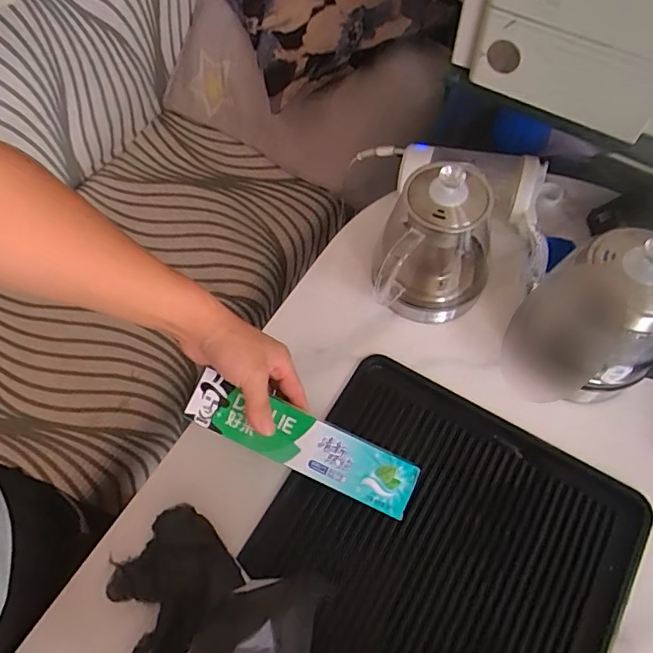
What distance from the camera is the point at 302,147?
113.3 centimetres

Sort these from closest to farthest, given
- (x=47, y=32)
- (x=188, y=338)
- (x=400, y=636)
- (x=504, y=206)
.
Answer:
(x=188, y=338)
(x=400, y=636)
(x=504, y=206)
(x=47, y=32)

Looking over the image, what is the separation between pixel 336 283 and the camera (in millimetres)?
655

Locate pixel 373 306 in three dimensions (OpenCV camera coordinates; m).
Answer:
(0.059, -0.026, 0.637)

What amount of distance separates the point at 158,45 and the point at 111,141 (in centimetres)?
24.0

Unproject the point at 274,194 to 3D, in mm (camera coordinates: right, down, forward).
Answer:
(-117, -297, 1137)

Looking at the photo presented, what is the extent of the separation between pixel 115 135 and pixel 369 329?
2.900ft

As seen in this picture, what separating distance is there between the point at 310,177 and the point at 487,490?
32.00 inches

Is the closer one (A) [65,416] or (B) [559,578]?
(B) [559,578]

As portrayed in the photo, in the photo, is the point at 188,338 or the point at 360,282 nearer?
the point at 188,338

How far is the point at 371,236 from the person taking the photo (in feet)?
2.20

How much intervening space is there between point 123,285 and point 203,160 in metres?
0.89

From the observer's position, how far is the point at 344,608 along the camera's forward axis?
0.51 meters

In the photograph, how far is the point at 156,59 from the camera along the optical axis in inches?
45.79

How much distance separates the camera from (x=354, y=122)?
3.532 feet

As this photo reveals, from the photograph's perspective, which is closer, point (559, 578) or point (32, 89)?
point (559, 578)

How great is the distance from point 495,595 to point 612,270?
1.105 feet

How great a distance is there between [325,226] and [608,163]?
54.6 centimetres

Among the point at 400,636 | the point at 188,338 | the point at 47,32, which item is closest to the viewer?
the point at 188,338

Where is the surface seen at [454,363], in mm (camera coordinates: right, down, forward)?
(151, 44, 595)

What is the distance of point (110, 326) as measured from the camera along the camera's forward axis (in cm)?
97.7

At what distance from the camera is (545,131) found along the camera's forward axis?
0.80 m

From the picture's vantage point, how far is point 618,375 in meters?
0.50
